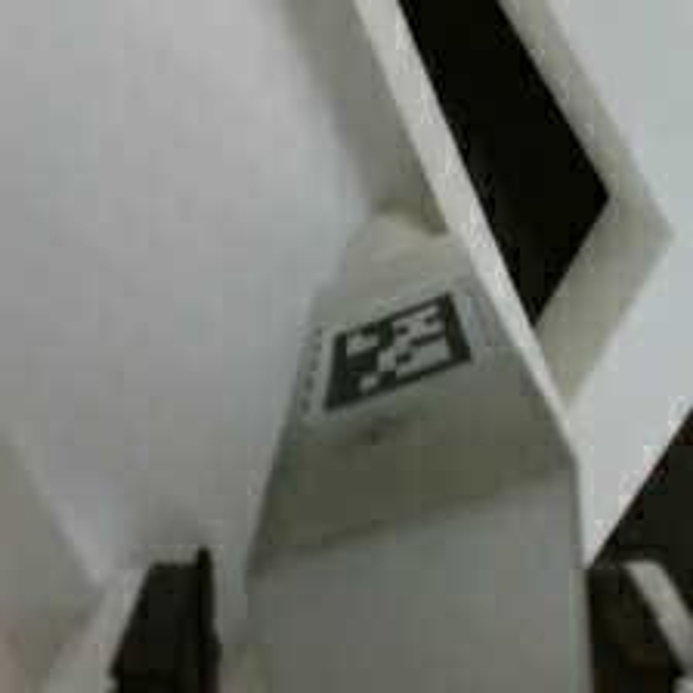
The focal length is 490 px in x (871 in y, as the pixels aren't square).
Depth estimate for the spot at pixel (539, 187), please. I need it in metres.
About 0.128 metres
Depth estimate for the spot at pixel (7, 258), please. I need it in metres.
About 0.138 metres
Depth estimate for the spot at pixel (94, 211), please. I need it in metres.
About 0.133 metres
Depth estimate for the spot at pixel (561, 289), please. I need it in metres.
About 0.130 metres
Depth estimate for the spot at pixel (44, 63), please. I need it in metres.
About 0.128 metres
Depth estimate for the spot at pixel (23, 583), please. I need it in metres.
About 0.154 metres
